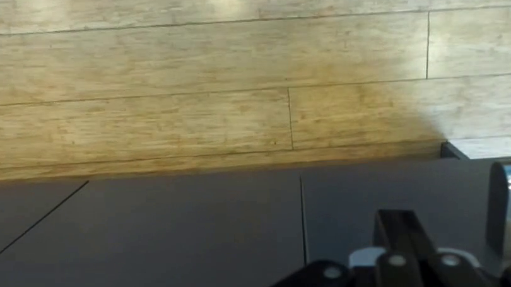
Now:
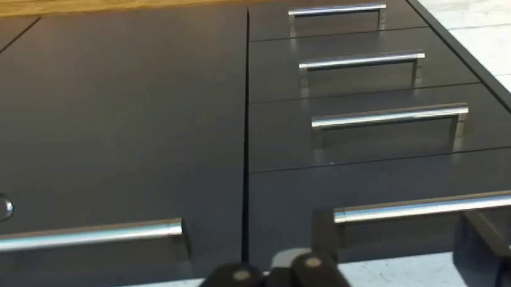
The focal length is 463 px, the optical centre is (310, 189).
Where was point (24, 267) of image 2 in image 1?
out of view
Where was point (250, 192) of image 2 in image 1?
out of view
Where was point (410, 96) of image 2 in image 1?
out of view
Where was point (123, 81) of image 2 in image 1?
[165, 262]
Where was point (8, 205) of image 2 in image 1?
out of view
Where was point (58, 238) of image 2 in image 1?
out of view
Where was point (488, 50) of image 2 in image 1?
out of view
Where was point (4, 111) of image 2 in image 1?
out of view
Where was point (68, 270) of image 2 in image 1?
out of view
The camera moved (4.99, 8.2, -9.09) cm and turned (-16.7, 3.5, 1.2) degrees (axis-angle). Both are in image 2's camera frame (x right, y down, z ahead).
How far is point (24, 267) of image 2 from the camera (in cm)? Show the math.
Same point in image 1: out of view, so can't triangulate
Depth by eye ~ 38.0 cm
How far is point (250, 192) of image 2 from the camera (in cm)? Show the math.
Same point in image 1: out of view, so can't triangulate
Depth by eye ~ 44.9 cm
